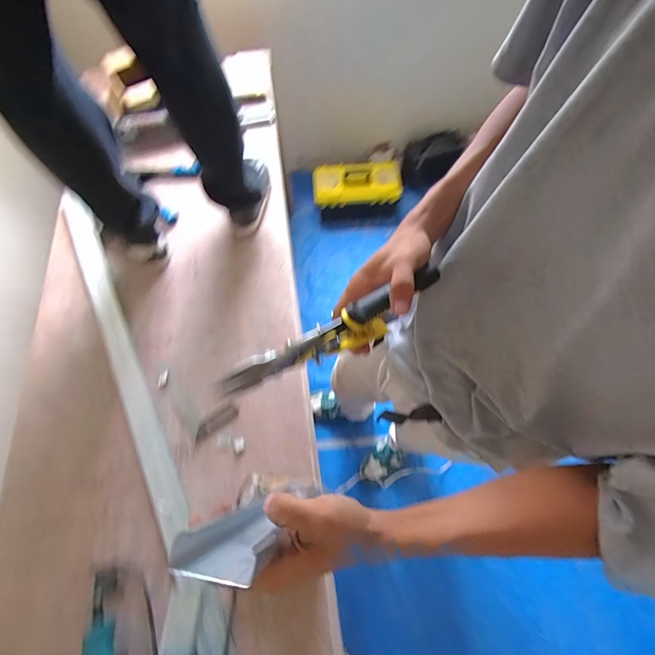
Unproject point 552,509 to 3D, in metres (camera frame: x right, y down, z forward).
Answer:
(0.191, 0.154, 0.304)

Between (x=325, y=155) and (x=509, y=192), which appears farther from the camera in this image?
(x=325, y=155)

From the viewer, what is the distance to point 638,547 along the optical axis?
27.1 cm

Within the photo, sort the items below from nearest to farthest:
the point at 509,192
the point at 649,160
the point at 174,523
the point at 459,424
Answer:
the point at 649,160, the point at 509,192, the point at 459,424, the point at 174,523

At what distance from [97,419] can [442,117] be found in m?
1.852

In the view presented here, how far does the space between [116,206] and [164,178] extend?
1.014ft

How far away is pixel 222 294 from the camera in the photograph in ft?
2.926

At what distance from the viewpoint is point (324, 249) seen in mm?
1800

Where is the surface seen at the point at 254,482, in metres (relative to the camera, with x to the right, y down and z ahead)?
(-0.126, 0.269, 0.635)

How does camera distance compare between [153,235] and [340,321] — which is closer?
[340,321]

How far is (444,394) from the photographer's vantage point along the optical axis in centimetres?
45.4

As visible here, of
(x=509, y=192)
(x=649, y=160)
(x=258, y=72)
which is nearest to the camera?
(x=649, y=160)

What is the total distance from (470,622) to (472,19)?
220.1 cm

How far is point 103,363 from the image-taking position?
2.783ft

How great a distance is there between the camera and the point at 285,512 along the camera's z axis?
25.7cm

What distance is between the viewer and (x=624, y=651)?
3.735ft

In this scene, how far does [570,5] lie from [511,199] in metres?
0.125

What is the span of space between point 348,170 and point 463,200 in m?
1.422

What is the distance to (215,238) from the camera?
938mm

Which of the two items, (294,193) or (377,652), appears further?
(294,193)

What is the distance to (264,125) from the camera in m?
1.112

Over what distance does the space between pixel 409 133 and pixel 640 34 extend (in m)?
1.815

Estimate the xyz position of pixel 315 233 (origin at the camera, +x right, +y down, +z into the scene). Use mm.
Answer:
(-57, -468, 1826)
